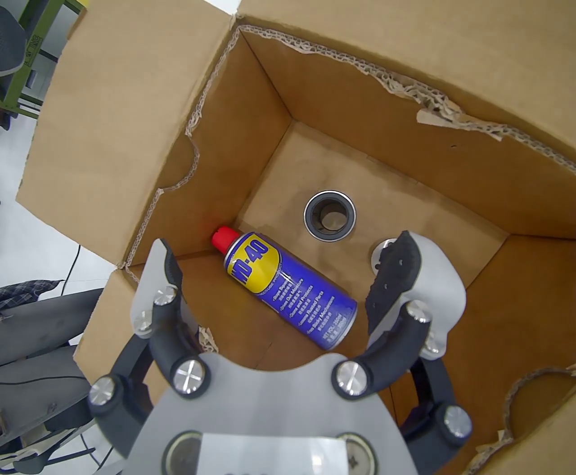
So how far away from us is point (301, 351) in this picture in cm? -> The range from the camera to point (301, 351) is 22.2 cm.
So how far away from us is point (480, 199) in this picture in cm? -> The range from the camera to point (480, 199) is 19.0 cm.
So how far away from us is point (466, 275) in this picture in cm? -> The range from the camera to point (466, 275) is 23.6 cm.
